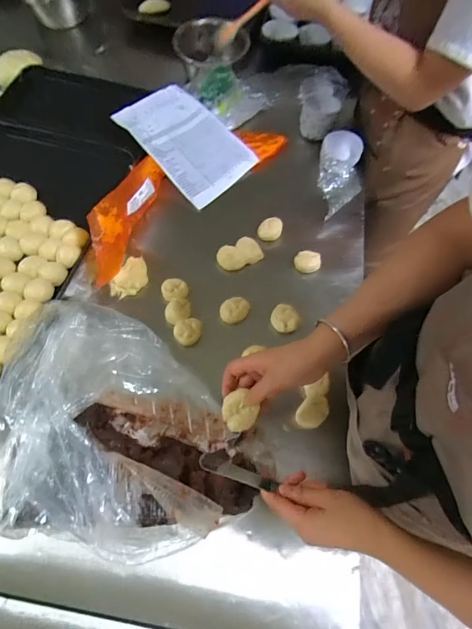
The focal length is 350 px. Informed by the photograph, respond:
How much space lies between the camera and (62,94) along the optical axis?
2.869 ft

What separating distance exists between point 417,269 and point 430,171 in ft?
1.779

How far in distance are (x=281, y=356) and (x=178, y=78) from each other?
1307 mm

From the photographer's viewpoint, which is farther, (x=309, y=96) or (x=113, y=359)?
(x=309, y=96)

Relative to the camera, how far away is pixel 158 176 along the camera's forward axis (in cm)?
81.3

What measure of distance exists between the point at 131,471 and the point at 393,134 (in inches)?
34.25

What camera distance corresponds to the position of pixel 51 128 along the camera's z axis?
82.7 centimetres

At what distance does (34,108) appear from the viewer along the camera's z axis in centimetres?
85.8

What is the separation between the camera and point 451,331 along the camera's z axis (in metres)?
0.309

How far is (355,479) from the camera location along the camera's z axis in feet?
1.762

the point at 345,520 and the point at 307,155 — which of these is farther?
the point at 307,155

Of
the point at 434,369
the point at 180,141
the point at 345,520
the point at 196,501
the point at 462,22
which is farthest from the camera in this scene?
the point at 180,141

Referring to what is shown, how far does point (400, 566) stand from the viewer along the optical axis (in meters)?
0.358

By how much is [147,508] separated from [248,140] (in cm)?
85.6

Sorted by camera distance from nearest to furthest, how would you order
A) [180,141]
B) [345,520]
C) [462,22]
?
[345,520] → [462,22] → [180,141]

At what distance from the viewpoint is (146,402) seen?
57.0 centimetres

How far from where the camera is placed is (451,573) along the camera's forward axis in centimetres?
34.9

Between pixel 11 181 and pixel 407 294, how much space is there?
0.804 metres

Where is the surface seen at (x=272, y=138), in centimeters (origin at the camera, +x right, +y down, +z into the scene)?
(9.0, -44.9, 90.8)

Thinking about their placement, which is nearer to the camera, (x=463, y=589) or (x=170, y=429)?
(x=463, y=589)

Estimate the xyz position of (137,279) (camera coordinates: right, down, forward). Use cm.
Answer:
(-20.1, -7.0, 69.5)

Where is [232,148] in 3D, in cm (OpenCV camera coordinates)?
(-1.1, -41.5, 88.5)

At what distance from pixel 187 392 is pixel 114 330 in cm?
17.0
